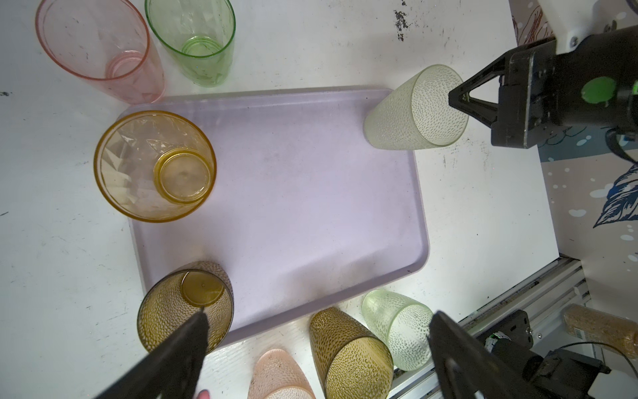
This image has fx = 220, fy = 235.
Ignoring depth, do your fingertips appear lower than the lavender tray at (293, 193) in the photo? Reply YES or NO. YES.
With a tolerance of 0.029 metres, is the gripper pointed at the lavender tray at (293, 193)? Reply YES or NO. NO
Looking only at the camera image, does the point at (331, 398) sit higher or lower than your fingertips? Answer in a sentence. The point at (331, 398) is lower in the camera image.
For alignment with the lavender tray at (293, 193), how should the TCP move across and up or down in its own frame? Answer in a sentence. Shift 0.029 metres to the left and 0.046 metres down.
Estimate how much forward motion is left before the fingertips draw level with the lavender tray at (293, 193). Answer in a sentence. It's 0.209 metres.
